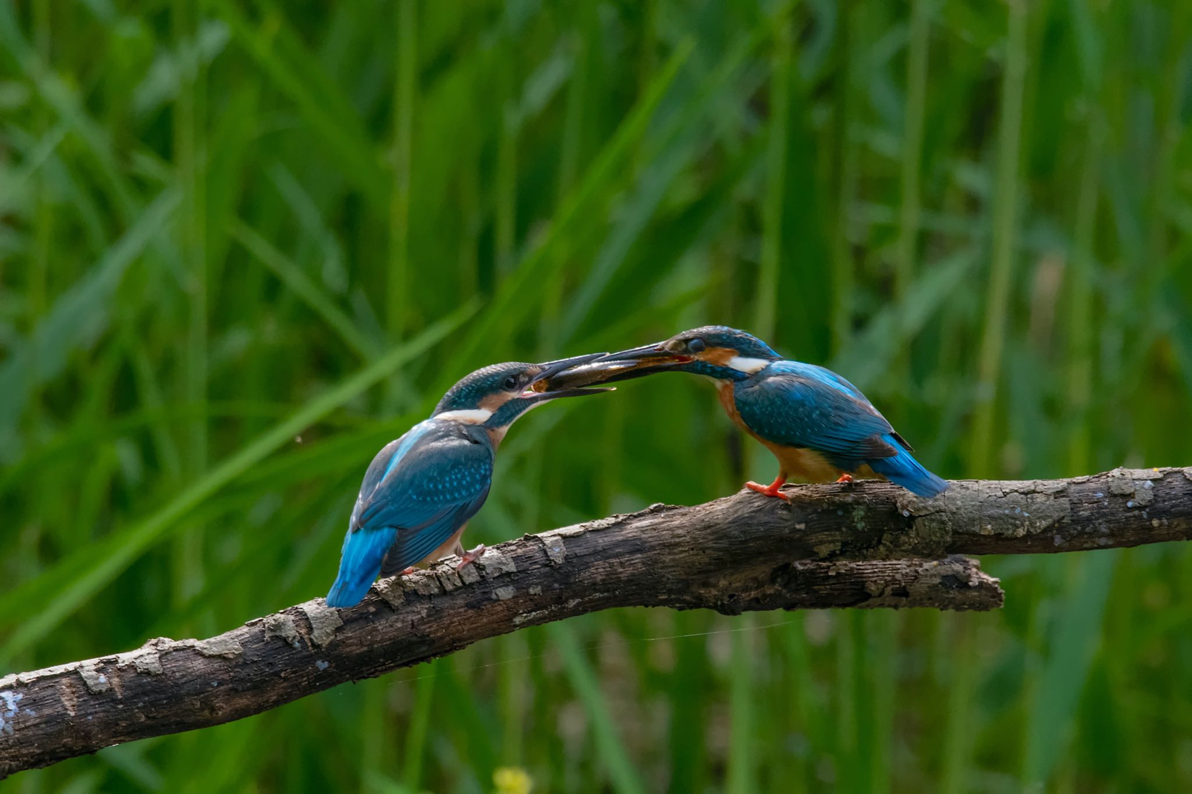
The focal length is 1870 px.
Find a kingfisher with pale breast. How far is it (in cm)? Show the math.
Location: (783, 407)
Edge pixels: (612, 353), (944, 485)
Apparent span = sqrt((944 - 612)^2 + (485 - 353)^2) = 357 px
Actual span: about 15.5 cm
Distance from the camera = focal length * actual span / apparent span = 1870 * 15.5 / 357 = 81.2 cm
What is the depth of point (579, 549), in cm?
76.3
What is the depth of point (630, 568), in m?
0.768
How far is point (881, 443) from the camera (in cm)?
79.2
